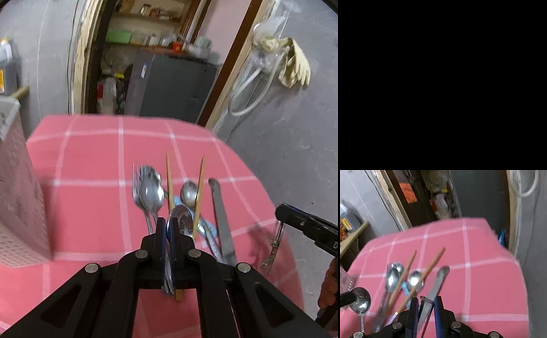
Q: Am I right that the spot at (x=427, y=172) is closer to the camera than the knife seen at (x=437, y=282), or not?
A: No
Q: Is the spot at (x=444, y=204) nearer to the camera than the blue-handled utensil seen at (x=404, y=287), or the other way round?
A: The blue-handled utensil seen at (x=404, y=287)
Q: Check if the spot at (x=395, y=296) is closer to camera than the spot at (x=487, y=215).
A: Yes
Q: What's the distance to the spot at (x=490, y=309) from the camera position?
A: About 15.2cm
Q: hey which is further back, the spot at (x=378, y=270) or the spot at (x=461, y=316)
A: The spot at (x=378, y=270)
